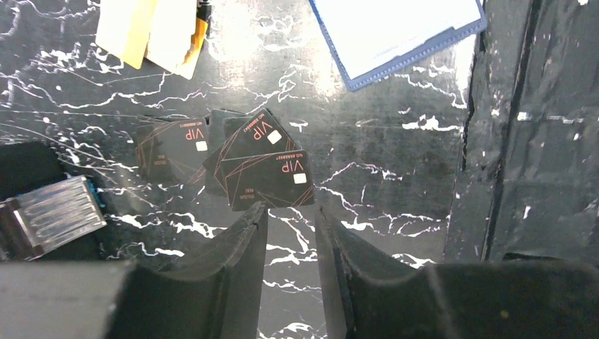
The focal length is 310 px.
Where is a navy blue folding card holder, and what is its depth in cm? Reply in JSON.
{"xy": [452, 35], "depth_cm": 21.8}
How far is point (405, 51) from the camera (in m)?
0.229
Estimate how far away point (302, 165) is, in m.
0.281
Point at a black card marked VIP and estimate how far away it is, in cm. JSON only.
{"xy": [269, 178], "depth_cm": 29.4}
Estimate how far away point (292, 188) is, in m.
0.291
